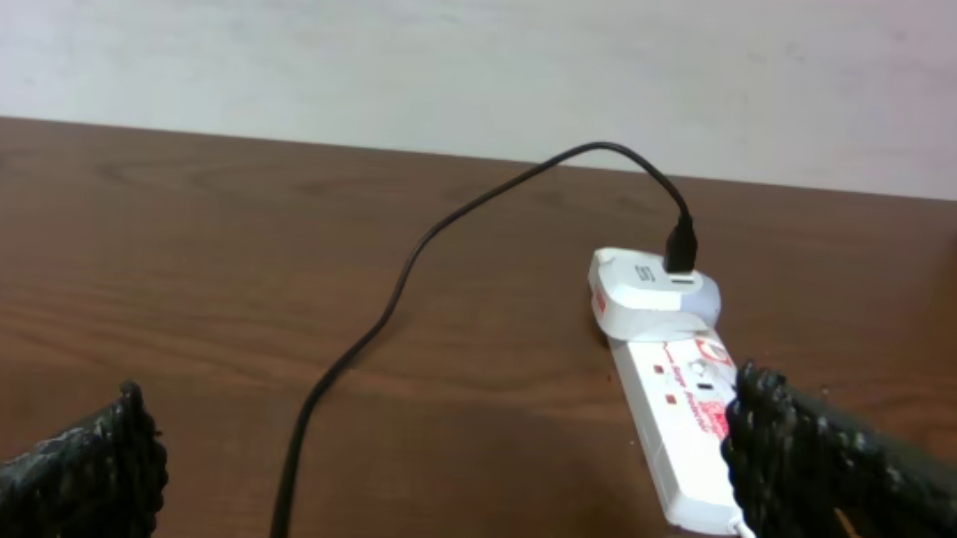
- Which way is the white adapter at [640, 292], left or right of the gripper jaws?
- Right
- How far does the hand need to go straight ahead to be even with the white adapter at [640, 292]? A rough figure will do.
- 213 mm
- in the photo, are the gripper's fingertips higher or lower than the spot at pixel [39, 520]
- Higher
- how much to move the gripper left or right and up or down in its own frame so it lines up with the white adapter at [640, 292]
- Right 119 mm and down 96 mm
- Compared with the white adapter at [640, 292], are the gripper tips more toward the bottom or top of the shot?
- Bottom
